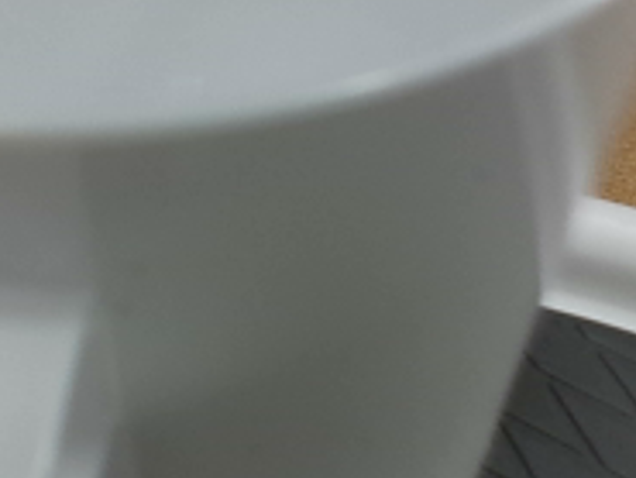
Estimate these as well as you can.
Q1. Let me know the depth of the point at (634, 122). Report lengths in cm. A rough figure will do.
A1. About 51 cm.

Q2. Find the depth of the point at (599, 256). Report lengths in cm. A rough figure will do.
A2. About 15 cm.

Q3. How far off is the point at (634, 379) from whoever took this picture in cm? A rough figure will do.
A3. About 15 cm.

Q4. Estimate how far from the lens the point at (541, 435) is. Report lengths in cm. A rough figure will do.
A4. About 14 cm.

Q5. What's the depth to the point at (565, 386) in cm? A rough figure will do.
A5. About 15 cm.

Q6. Tell me how far into the scene the point at (596, 273) sits, measured from the camera. Report lengths in cm. A rough figure will do.
A6. About 15 cm.

Q7. How far away does the point at (558, 321) sit from the point where this was shot in cm? A rough figure will do.
A7. About 15 cm.

Q8. How far would I have to move to get from the point at (634, 122) to the point at (596, 273) in a straight line in cm? A rough figure will do.
A8. About 38 cm.

